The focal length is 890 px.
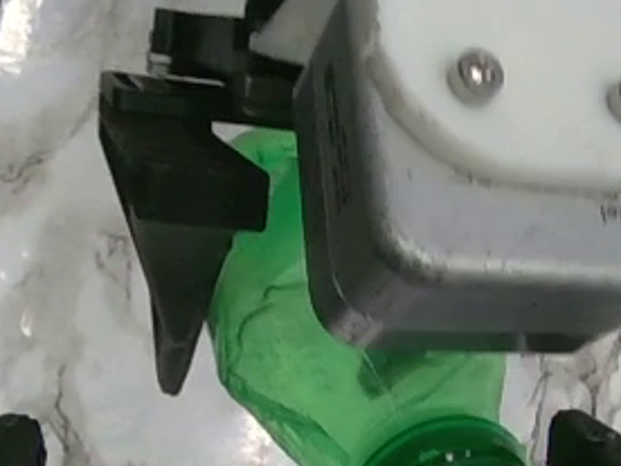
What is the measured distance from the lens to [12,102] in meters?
0.37

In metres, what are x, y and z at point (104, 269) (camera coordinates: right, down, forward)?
(-0.087, 0.016, 0.377)

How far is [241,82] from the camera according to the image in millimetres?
151

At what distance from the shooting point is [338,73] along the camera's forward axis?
103 mm

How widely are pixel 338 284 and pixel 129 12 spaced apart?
0.973ft

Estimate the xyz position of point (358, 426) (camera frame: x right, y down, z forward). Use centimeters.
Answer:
(0.8, 3.4, 15.3)

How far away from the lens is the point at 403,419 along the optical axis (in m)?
0.15

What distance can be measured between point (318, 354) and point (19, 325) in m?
0.24

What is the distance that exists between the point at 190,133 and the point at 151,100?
17mm

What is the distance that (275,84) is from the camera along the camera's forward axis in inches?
5.85

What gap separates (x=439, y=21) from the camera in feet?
0.32

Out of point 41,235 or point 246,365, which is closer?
point 246,365

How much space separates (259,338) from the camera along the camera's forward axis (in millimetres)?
173

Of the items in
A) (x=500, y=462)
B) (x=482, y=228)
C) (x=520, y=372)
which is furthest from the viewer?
(x=520, y=372)

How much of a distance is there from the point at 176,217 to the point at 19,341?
0.844 feet

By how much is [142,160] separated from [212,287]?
0.06m

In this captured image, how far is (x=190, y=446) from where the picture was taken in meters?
0.39

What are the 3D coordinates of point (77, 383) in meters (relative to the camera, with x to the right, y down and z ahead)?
(-0.101, 0.066, 0.380)

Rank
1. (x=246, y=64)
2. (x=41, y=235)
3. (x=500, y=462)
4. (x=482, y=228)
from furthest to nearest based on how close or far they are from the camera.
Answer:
1. (x=41, y=235)
2. (x=246, y=64)
3. (x=500, y=462)
4. (x=482, y=228)

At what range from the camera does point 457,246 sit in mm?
91

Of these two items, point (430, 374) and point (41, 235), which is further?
point (41, 235)

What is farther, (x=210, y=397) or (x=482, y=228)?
(x=210, y=397)

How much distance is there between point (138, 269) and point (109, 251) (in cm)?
1.4
